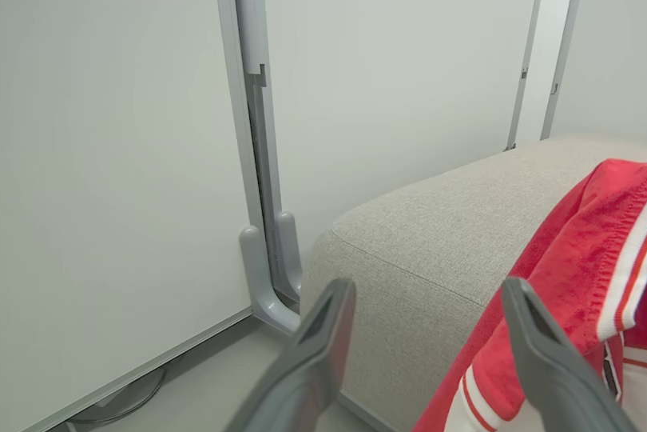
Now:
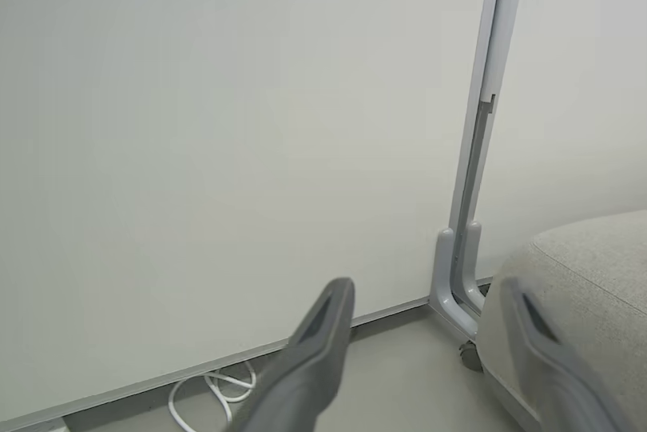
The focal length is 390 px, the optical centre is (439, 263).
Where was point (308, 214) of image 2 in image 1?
[32, 253]
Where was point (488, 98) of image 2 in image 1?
[256, 69]
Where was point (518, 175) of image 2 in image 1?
[322, 152]
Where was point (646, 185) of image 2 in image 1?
[465, 141]
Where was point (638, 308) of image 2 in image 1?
[436, 280]
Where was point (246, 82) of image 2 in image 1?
out of view
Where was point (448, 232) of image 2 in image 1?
[251, 230]
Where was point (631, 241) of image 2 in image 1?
[430, 207]
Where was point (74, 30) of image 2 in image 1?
out of view
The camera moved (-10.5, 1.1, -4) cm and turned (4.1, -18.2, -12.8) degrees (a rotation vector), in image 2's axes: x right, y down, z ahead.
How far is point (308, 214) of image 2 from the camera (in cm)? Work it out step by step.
In image 1: (32, 253)
Lens distortion: too large to triangulate
Depth by eye ≈ 60.7 cm
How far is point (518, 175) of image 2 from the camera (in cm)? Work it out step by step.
In image 1: (322, 152)
Lens distortion: small
Without the rotation = (322, 152) rotated by (-4.1, 18.2, 12.8) degrees = (472, 176)
Shift in x = 472 − 518 = -46 px
Pixels from centre = 472 − 439 = 33 px
Depth = (focal length × move right − pixels from centre × move ahead) / shift = (390 × (-10.5) − 33 × (-4)) / (-46) = (-4095 − (-132)) / (-46) = -3963 / (-46) = 86.2 cm
